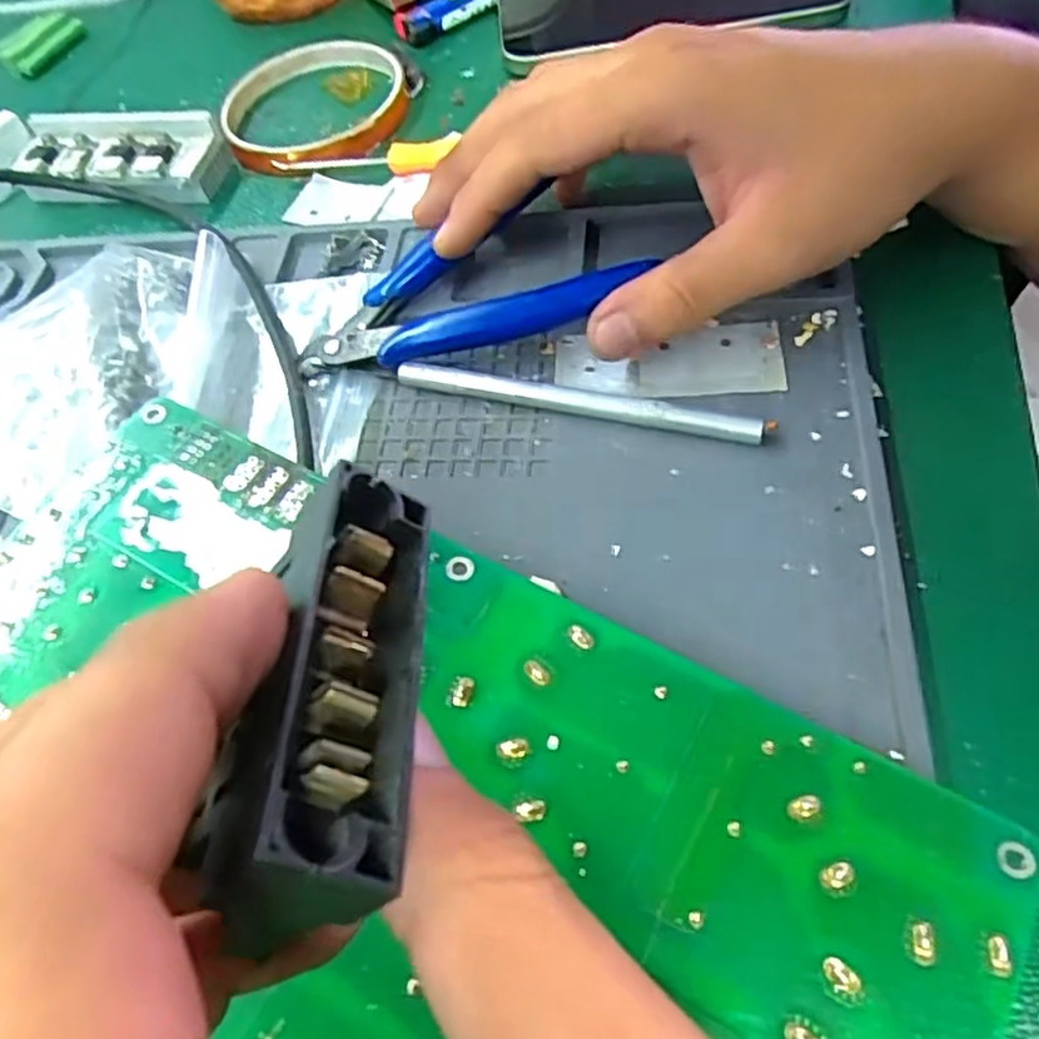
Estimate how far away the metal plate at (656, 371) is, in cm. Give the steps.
Opposite edges: (554, 370), (783, 355)
True span ≈ 7.1 cm
Apparent span = √((783 − 554)² + (370 − 355)²) = 229 px
Focal length ≈ 780 px
Distance from the camera = focal length × true span / apparent span = 780 × 7.1 / 229 = 24.2 cm
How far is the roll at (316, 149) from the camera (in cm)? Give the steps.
Opposite edges: (219, 124), (409, 85)
True span ≈ 8.5 cm
Apparent span = √((409 − 219)² + (124 − 85)²) = 194 px
Distance from the camera = focal length × true span / apparent span = 780 × 8.5 / 194 = 34.2 cm
